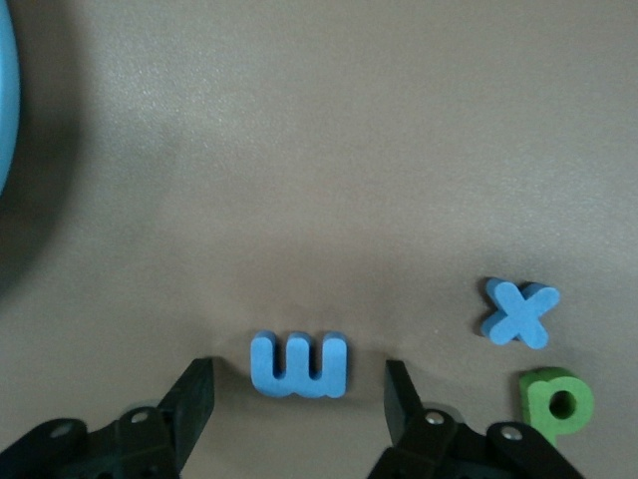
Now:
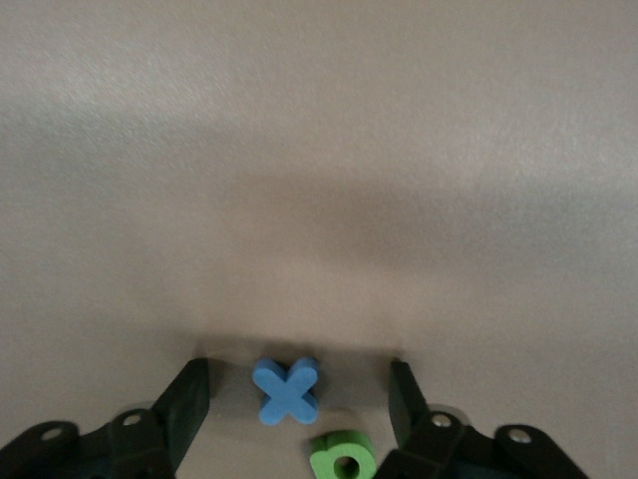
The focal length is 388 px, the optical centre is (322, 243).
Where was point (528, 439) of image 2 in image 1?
on the gripper
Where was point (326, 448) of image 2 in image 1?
[545, 380]
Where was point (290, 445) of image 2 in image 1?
[499, 375]
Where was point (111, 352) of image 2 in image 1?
[347, 246]
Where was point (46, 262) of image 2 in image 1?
[309, 143]
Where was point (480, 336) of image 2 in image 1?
out of view
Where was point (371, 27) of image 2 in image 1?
out of view
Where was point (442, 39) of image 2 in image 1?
out of view
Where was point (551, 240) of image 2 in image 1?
out of view
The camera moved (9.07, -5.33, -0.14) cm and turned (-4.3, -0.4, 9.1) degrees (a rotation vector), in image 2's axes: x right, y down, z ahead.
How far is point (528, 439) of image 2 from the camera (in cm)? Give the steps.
Match in image 1: it moves with the camera, so can't triangulate
Depth ≈ 9.9 cm
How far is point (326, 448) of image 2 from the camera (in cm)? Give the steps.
Match in image 1: (545, 380)
Lens distortion: small
With the camera's turn undone = (545, 380) rotated by (4.3, 0.4, -9.1) degrees = (560, 312)
Shift in x = 560 − 326 = 234 px
Pixels from centre = 560 − 322 = 238 px
Depth = (focal length × move right − pixels from centre × move ahead) / shift = (388 × 9.07 − 238 × (-0.14)) / 234 = (3519.16 − (-33.32)) / 234 = 3552.48 / 234 = 15.2 cm
